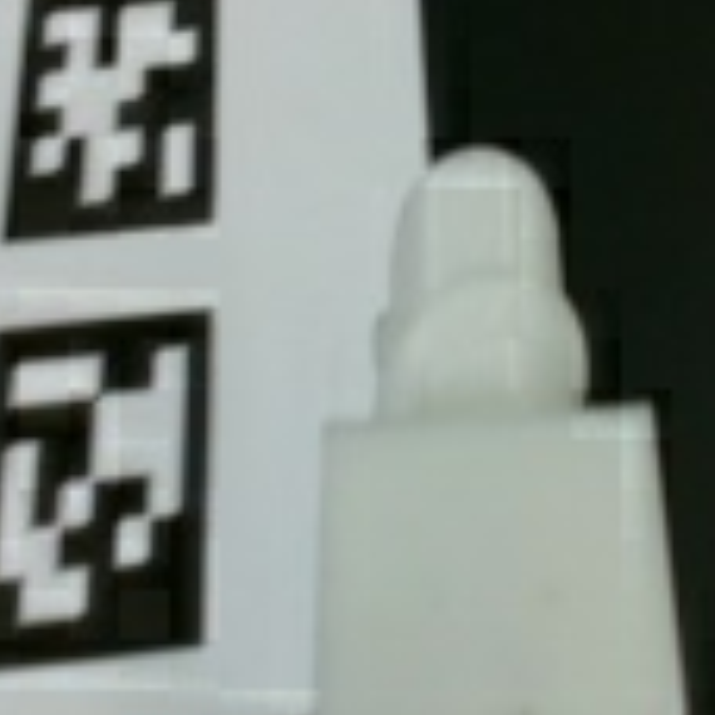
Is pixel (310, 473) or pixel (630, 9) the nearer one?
pixel (310, 473)
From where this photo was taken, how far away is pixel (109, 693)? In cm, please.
19
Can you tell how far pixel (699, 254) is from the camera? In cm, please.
22
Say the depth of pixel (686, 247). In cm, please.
22
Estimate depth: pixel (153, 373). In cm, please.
22
